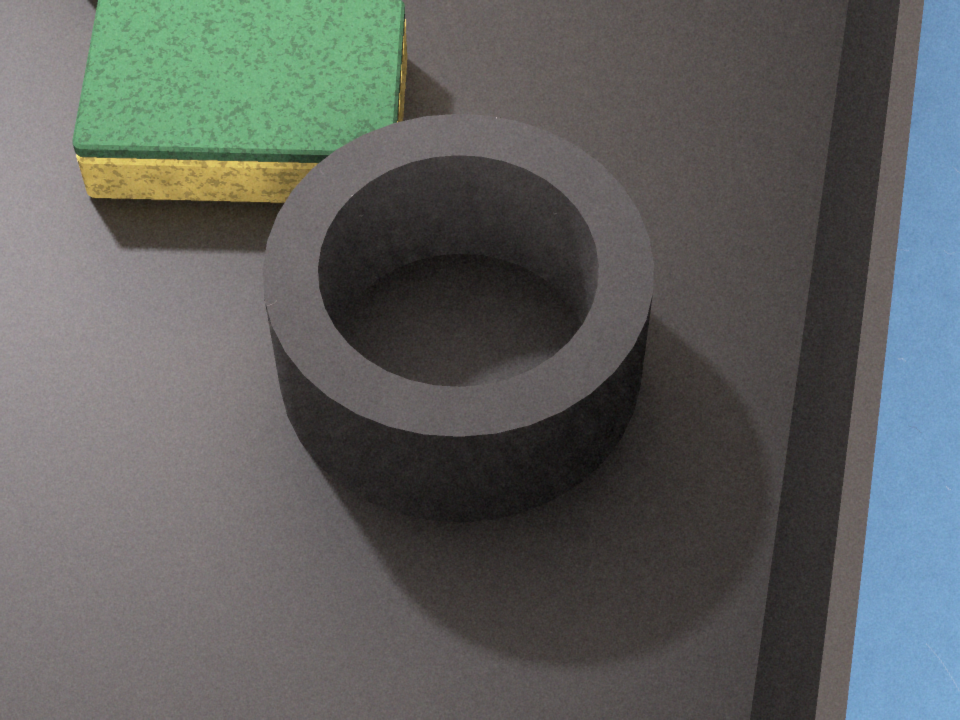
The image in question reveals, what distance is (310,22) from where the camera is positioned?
1.951ft

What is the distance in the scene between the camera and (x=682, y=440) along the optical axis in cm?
54.7

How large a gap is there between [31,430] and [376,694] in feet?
0.422

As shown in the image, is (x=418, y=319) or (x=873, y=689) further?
(x=418, y=319)

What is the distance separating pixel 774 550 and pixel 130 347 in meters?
0.195

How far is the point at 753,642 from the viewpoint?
51.4 cm

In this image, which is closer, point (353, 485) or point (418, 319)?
point (353, 485)

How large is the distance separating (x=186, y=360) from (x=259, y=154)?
0.065m

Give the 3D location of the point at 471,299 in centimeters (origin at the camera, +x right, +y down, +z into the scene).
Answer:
(-0.3, -1.8, 57.3)

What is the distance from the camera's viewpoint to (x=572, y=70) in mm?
619

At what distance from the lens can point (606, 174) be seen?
1.762 feet

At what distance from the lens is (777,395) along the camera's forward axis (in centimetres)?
55.5

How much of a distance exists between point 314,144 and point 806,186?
0.499ft

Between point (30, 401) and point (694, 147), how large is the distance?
217mm

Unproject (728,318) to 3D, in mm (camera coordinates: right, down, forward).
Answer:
(73, -12, 569)

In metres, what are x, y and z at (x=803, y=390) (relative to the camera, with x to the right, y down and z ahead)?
(0.087, 0.008, 0.516)

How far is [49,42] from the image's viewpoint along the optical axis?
24.65 inches

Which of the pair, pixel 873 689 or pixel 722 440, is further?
pixel 722 440

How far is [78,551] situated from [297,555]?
0.060 m

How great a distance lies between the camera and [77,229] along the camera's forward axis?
0.587 metres

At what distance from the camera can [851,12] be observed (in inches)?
23.78
